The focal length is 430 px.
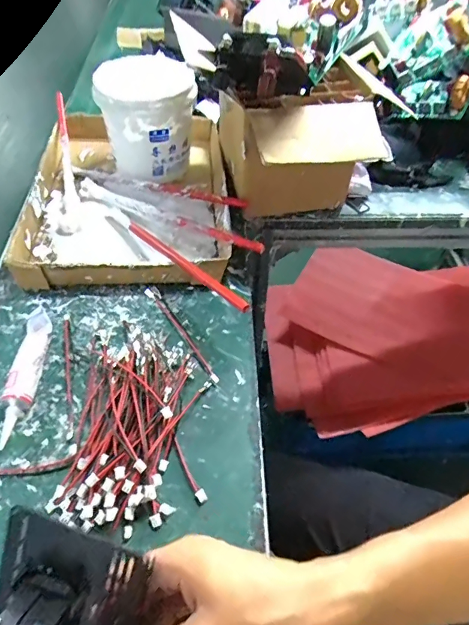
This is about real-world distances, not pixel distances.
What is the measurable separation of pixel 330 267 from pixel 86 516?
0.876 metres

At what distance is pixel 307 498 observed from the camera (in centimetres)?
53.2

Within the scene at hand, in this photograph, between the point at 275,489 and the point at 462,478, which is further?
the point at 462,478

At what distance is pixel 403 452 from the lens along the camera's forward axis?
3.669 ft

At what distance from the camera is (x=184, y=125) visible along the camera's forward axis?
1.828 ft

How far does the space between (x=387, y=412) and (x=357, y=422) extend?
0.220 feet

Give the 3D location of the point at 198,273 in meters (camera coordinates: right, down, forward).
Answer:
(-0.036, -0.039, 0.424)

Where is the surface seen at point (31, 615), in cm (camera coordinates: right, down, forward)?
(-11.3, 16.8, 24.0)

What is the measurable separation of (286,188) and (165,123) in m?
0.171

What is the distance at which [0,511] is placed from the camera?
1.095 ft

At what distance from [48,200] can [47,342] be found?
24.2 centimetres

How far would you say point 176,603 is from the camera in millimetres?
250

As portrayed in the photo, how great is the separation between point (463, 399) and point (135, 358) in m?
0.705

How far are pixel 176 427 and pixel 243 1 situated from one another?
65.4cm

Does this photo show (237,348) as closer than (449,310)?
Yes

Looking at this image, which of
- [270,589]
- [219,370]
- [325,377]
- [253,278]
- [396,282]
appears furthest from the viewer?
[396,282]

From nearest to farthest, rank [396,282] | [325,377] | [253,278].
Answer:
1. [253,278]
2. [325,377]
3. [396,282]

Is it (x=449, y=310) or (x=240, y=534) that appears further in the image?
(x=449, y=310)

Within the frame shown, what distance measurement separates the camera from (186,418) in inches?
15.20

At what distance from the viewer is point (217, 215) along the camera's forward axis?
55.8 cm

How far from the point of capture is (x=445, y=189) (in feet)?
1.997

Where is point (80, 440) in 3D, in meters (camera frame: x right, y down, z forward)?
(-0.131, 0.109, 0.368)

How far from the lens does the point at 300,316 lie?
1.014 m
